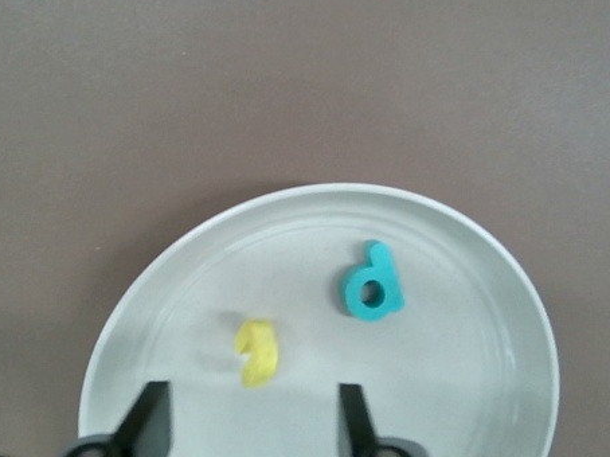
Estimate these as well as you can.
**Question:** After rotating the image 360 degrees, is the yellow curved letter at (257, 354) on the right or left of the teal looped letter at (371, 285)?
**Answer:** left

**Question:** If the teal looped letter at (371, 285) were pushed straight toward the yellow curved letter at (257, 354), which way would it move from the camera's view, left or right?
**Answer:** left

